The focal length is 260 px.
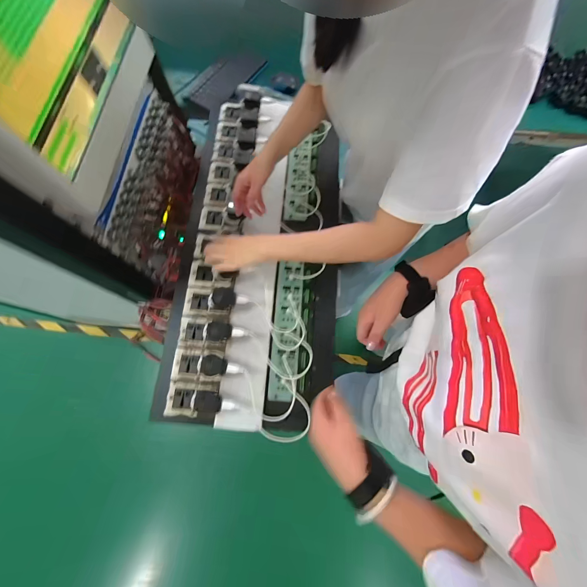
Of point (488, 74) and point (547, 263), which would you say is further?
point (488, 74)

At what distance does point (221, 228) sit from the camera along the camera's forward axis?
658 mm

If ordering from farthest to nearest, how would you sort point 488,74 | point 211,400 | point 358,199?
1. point 358,199
2. point 211,400
3. point 488,74

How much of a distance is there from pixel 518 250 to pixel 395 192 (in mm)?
155

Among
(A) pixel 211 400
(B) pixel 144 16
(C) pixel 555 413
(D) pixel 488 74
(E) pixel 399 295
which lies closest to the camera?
(C) pixel 555 413

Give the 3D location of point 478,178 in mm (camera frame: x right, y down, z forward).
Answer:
(232, -144, 330)

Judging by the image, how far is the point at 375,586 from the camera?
64.56 inches

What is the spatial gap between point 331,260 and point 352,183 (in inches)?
10.03

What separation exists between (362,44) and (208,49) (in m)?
0.664

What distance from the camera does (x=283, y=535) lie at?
1.471m

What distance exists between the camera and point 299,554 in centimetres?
152.9

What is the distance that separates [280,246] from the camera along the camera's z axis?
45.3cm

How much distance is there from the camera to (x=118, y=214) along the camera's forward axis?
2.004 ft

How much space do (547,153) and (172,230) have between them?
3.857ft

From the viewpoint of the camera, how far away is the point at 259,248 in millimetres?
458

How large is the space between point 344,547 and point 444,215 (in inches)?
86.08

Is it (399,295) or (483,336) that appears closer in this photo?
(483,336)

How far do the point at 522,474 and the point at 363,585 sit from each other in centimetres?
217.8

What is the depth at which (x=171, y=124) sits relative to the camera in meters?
0.748

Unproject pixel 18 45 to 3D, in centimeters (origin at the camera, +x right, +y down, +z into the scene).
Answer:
(-36.0, -32.4, 34.4)

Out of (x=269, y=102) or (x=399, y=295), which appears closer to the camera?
(x=399, y=295)

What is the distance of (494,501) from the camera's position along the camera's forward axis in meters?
0.204

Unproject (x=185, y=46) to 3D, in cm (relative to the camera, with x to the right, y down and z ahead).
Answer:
(-30.9, -70.8, 75.6)
